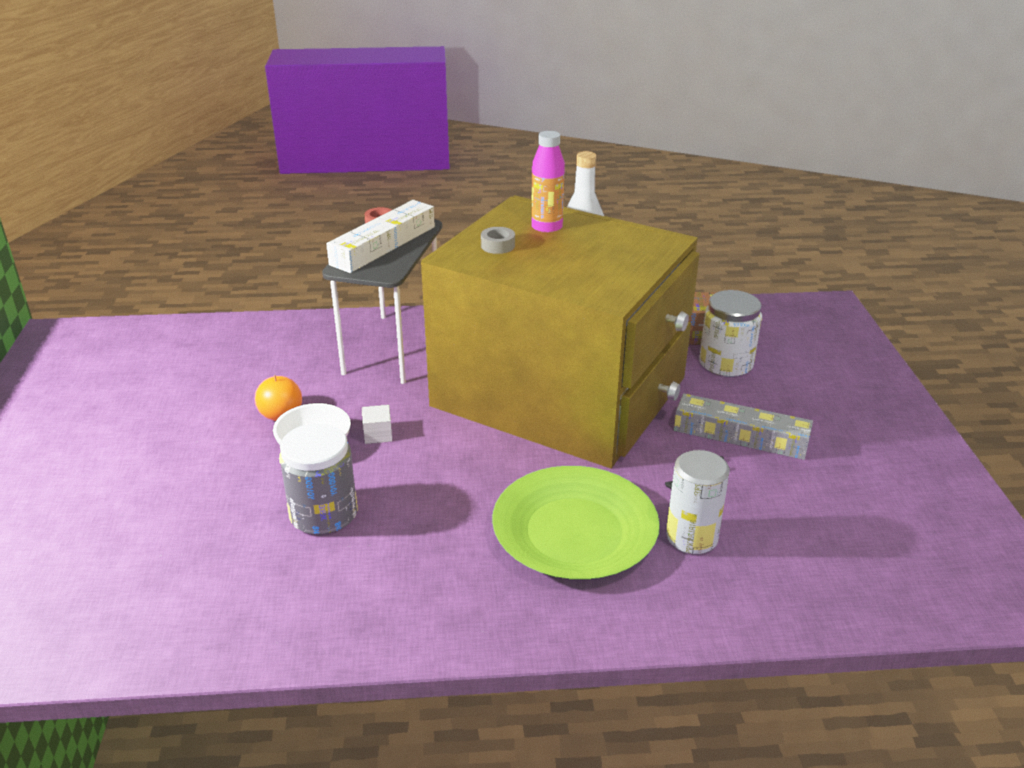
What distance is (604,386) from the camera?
4.293ft

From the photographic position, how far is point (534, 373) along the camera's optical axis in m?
1.360

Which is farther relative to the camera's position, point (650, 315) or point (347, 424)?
point (347, 424)

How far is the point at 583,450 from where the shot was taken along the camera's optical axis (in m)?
1.386

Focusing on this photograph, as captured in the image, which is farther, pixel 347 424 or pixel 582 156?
pixel 582 156

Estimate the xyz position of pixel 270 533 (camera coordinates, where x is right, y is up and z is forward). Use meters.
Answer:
(-0.314, -0.194, 1.267)

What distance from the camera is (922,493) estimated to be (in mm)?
1335

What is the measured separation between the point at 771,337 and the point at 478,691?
0.867m

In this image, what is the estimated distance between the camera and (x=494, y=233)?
141.1 cm

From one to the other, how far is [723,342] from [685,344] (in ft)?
0.255

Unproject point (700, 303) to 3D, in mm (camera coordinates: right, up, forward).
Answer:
(318, 136, 1642)

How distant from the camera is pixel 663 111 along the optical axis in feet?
15.102

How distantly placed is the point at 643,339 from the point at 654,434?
20.0cm

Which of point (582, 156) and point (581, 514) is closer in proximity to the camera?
point (581, 514)

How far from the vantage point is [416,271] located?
366.4 centimetres

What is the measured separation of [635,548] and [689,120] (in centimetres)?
371.5

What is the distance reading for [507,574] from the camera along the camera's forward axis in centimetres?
120.7
